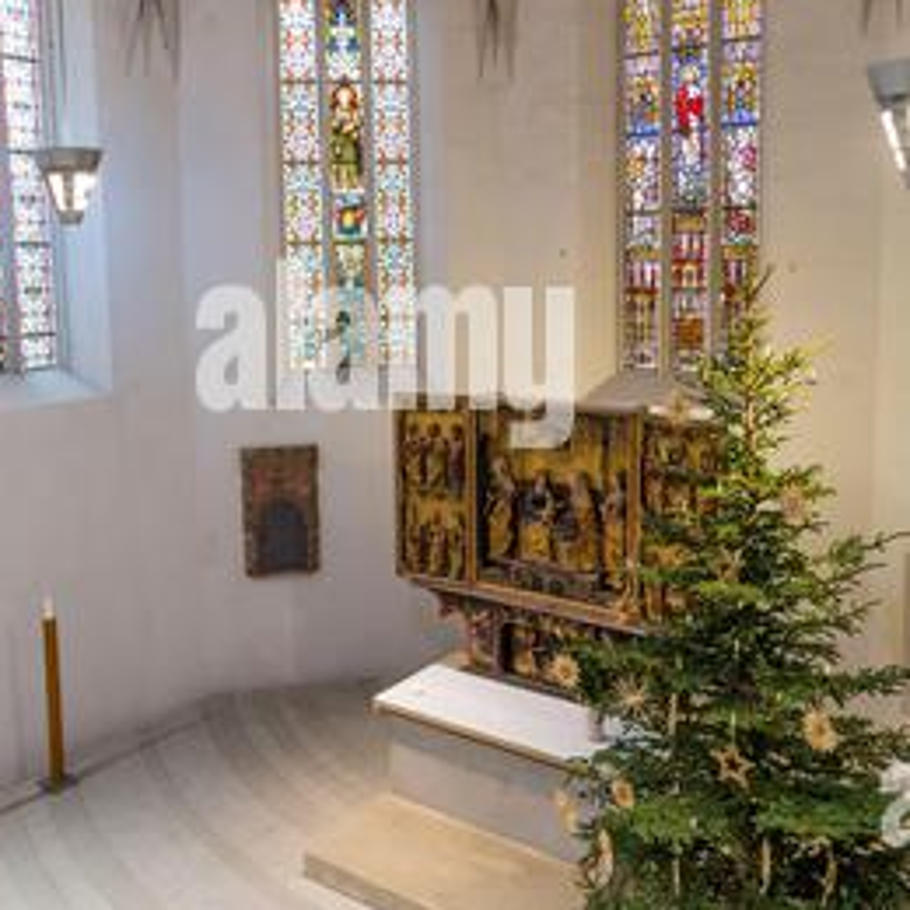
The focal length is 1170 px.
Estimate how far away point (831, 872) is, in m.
5.086
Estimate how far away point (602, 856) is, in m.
5.547
